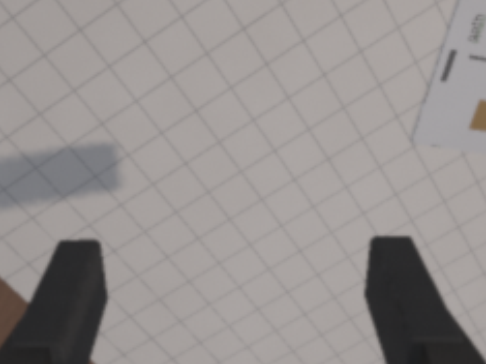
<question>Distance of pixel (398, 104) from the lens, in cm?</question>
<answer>Depth: 22.5 centimeters.</answer>
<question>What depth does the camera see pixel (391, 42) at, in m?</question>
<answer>I'd say 0.213 meters.</answer>
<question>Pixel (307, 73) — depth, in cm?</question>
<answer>I'd say 21.5 centimeters.</answer>
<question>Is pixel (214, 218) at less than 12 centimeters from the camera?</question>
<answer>No.</answer>
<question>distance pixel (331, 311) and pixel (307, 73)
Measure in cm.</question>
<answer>Somewhere around 11.5 centimeters.</answer>
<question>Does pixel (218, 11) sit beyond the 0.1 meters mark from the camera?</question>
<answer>Yes.</answer>
